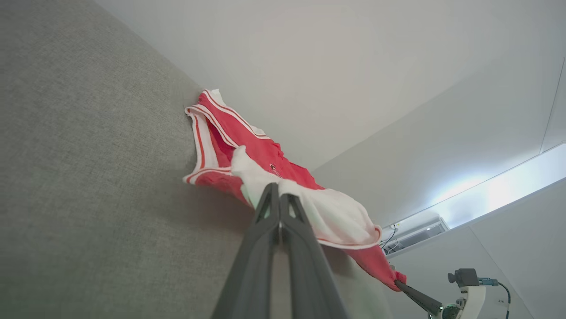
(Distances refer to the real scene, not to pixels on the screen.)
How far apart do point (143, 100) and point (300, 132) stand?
54.2cm

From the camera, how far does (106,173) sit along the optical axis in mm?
161

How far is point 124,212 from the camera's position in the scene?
6.23 inches

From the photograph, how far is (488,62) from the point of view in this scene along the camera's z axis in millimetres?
617

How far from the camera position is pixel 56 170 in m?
0.136

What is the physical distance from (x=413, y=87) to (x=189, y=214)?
736 mm

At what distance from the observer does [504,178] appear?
3.457ft

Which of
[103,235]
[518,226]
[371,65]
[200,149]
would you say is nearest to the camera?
[103,235]

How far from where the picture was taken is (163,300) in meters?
0.151

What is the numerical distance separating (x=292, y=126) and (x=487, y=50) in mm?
606

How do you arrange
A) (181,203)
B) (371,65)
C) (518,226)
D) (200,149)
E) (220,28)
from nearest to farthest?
(181,203) < (200,149) < (220,28) < (371,65) < (518,226)

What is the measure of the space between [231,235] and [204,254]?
0.133ft

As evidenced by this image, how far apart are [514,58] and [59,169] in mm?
1029

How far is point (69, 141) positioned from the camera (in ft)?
0.495

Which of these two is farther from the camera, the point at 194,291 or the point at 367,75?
the point at 367,75

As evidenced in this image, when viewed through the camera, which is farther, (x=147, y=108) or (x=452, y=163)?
(x=452, y=163)

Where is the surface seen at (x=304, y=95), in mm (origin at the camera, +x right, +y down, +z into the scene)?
(62, -216, 633)

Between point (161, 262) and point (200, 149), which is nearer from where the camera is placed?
point (161, 262)

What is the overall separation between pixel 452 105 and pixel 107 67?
0.923 meters

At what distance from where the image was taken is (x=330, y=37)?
530 mm

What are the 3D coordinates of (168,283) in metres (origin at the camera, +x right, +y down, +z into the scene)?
(-0.086, 0.086, 0.159)

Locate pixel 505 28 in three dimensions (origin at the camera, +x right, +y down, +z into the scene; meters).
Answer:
(0.603, -0.381, 0.543)

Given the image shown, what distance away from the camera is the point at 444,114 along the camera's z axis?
2.446 feet
